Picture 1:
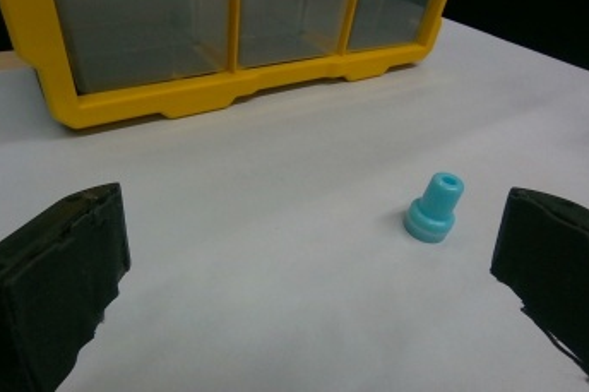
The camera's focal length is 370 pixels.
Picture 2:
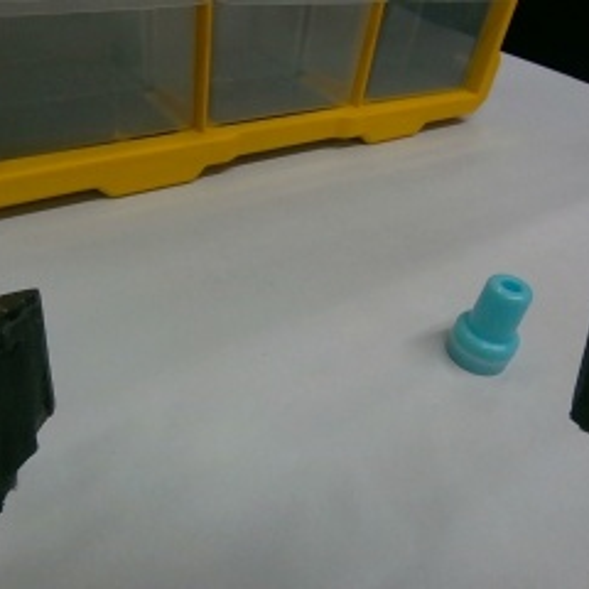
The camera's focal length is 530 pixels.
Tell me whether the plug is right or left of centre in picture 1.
right

